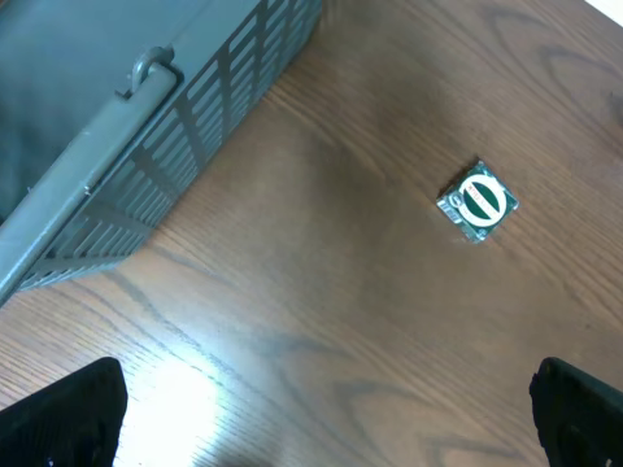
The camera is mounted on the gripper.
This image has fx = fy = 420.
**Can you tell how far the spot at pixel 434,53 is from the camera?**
From the lens, the spot at pixel 434,53 is about 0.493 m away.

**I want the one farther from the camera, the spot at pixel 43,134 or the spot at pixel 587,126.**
Of the spot at pixel 43,134 and the spot at pixel 587,126, the one sitting further away is the spot at pixel 587,126.

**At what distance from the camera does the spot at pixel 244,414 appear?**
In camera coordinates, the spot at pixel 244,414 has a depth of 0.420 m.

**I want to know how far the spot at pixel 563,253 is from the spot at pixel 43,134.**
The actual distance between the spot at pixel 563,253 and the spot at pixel 43,134 is close to 0.576 m.

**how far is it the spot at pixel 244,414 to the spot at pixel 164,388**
The direct distance between the spot at pixel 244,414 and the spot at pixel 164,388 works out to 0.083 m.

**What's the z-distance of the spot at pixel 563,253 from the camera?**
The distance between the camera and the spot at pixel 563,253 comes out to 0.480 m.

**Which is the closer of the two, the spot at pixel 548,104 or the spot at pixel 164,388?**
Of the spot at pixel 548,104 and the spot at pixel 164,388, the shallower in depth is the spot at pixel 164,388.

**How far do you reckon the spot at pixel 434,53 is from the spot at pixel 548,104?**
The segment joining the spot at pixel 434,53 and the spot at pixel 548,104 has a length of 0.154 m.

